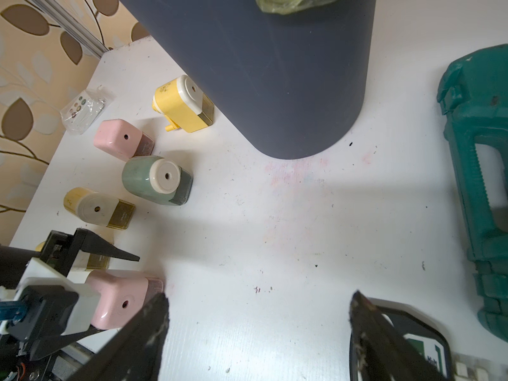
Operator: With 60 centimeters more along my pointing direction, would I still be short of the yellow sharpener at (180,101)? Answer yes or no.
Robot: No
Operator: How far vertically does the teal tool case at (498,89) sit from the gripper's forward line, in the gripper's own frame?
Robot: In the wrist camera image, the vertical offset of the teal tool case at (498,89) from the gripper's pointing line is 7.6 centimeters up.
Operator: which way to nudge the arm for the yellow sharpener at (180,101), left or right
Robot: The side of the gripper that the yellow sharpener at (180,101) is on is the left.
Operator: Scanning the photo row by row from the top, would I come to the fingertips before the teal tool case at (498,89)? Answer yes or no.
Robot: No.
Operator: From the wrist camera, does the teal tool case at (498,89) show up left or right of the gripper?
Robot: To center on the teal tool case at (498,89), the arm must translate right.
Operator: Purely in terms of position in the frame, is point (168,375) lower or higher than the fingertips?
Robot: Point (168,375) is lower in the frame.
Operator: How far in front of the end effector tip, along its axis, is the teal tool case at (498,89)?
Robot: The along-axis distance from the fingertips to the teal tool case at (498,89) works out to 14.3 centimeters.
